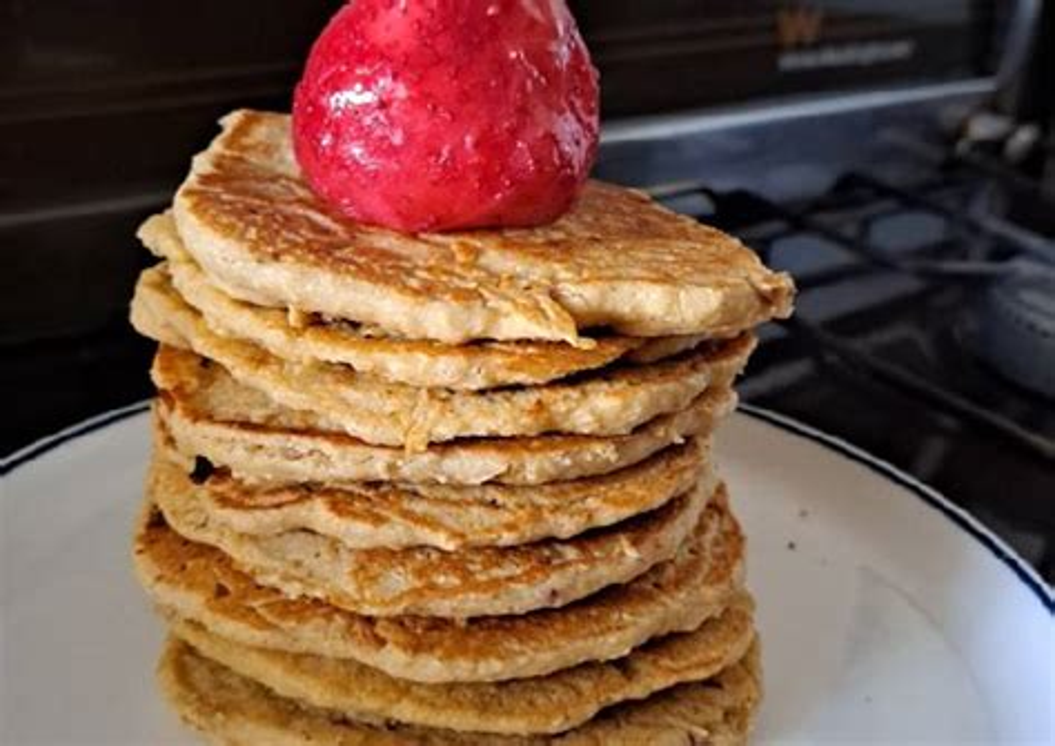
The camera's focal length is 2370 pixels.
I'd like the distance from the camera to the pancake @ column 468, row 266. Tell me briefly.
Maybe 42cm.
Checking: how far is point column 851, row 575 from my camera right now? Answer in a sentence.
It's roughly 51cm from the lens.
Length of the straight line joining point column 584, row 595 and the pancake @ column 468, row 266? Tell me briefly.
6cm
What's the distance from my viewpoint to point column 584, row 595? Answer in a sentence.
The depth is 42cm.
